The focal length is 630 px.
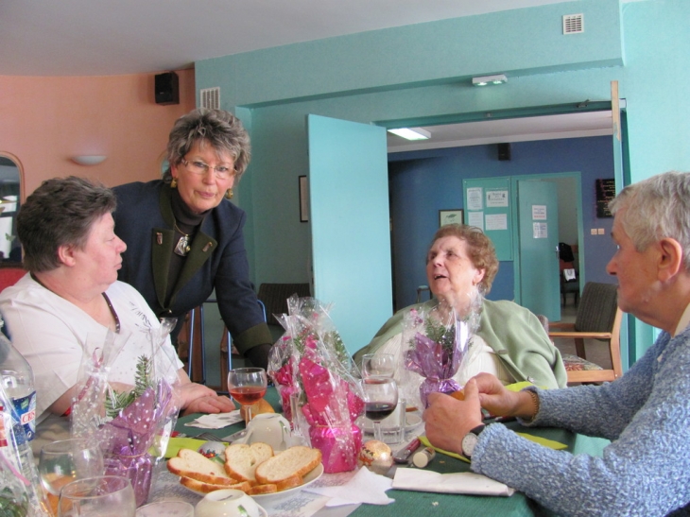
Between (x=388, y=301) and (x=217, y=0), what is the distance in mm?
2784

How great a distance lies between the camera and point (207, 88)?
5805 mm

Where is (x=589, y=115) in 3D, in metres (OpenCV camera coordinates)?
(3.20, -1.87, 8.22)

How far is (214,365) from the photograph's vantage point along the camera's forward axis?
5.96 meters

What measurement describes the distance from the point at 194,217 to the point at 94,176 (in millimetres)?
4486

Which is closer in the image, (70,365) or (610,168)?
(70,365)

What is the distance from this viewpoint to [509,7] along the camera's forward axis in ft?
15.4

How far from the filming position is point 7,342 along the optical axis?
1159 millimetres

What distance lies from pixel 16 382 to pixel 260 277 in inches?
186

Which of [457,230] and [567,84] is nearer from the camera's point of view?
[457,230]

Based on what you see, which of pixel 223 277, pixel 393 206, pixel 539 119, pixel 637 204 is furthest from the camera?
pixel 393 206

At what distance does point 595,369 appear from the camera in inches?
154

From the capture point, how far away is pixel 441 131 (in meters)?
9.35

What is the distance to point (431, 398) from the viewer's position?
1393 millimetres

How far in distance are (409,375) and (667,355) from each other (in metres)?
0.67

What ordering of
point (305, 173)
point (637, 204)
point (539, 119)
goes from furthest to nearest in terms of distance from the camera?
point (539, 119) → point (305, 173) → point (637, 204)

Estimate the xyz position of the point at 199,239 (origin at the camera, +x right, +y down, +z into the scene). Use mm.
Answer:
(-553, -72, 2389)

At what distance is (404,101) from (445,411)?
426 cm

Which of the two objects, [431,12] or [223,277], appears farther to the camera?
[431,12]

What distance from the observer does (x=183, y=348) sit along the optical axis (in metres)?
5.81

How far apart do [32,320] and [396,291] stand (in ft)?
32.0

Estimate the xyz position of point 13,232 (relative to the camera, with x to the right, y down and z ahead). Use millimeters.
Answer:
(-3348, -267, 6336)

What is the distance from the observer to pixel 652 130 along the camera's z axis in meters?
4.65
